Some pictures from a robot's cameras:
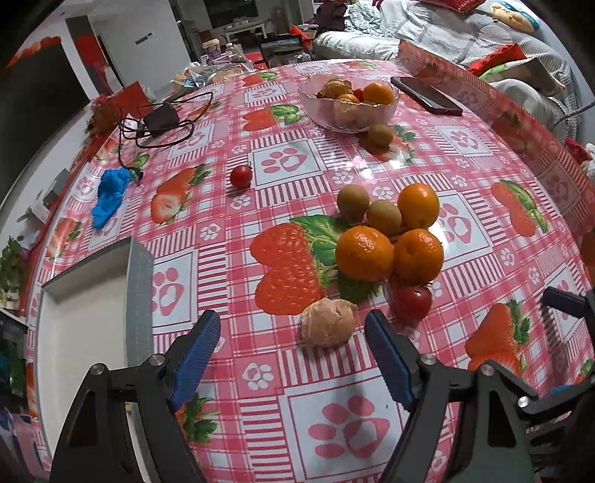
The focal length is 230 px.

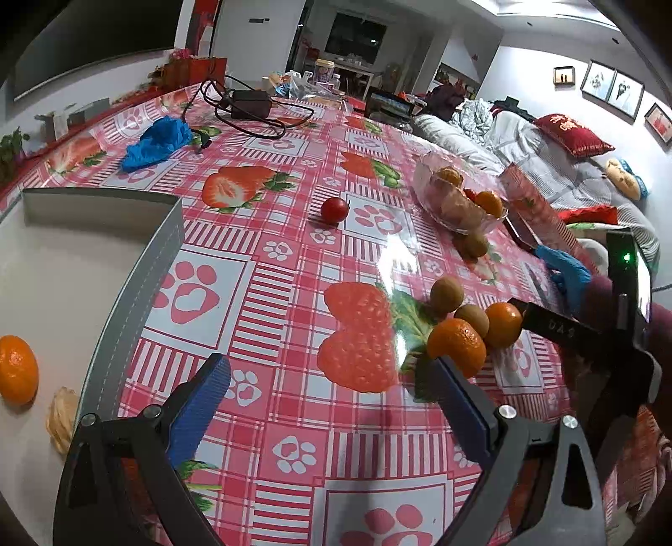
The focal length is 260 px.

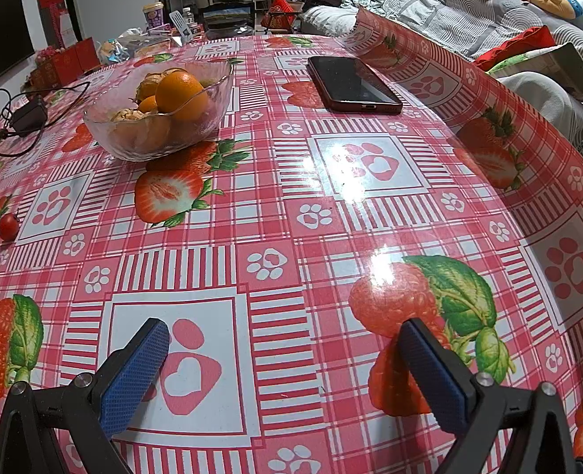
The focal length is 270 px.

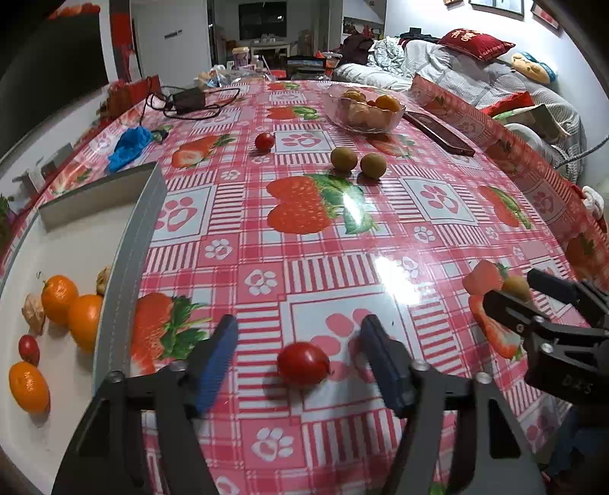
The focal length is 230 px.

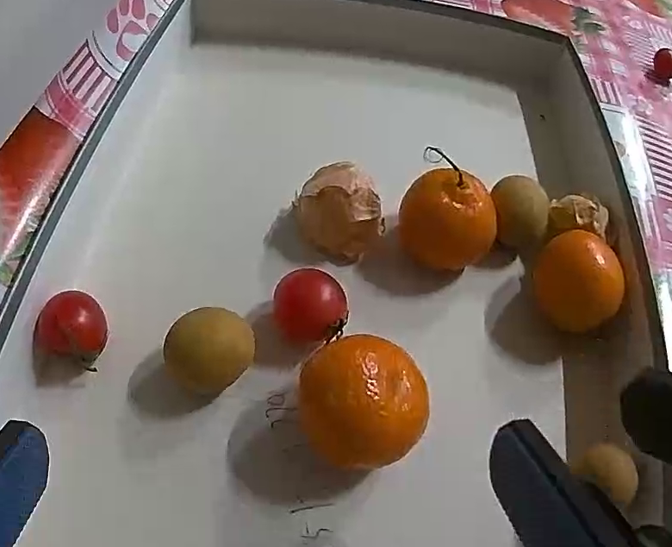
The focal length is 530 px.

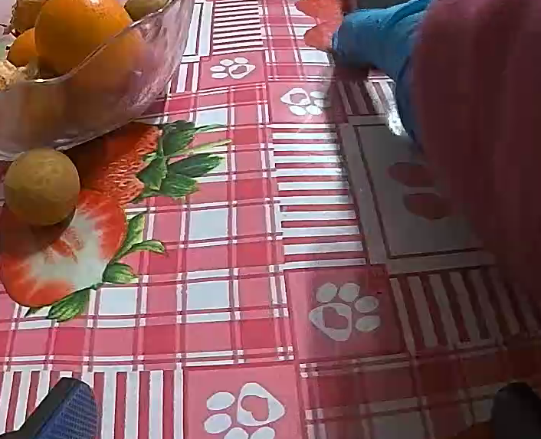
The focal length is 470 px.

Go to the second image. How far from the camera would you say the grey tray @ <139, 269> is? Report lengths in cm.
Around 9.5 centimeters.

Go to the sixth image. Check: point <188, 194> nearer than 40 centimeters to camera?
Yes.

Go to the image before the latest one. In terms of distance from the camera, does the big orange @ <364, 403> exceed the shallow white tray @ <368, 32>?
No.

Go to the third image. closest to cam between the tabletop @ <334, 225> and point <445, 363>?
Point <445, 363>.

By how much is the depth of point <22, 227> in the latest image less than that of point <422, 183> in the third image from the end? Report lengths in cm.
6.4 centimeters.

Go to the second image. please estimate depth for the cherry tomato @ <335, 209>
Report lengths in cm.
Around 19.5 centimeters.

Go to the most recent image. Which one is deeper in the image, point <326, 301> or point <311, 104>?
Point <311, 104>.

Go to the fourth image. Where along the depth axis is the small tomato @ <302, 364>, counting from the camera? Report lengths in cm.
Around 9.1 centimeters.

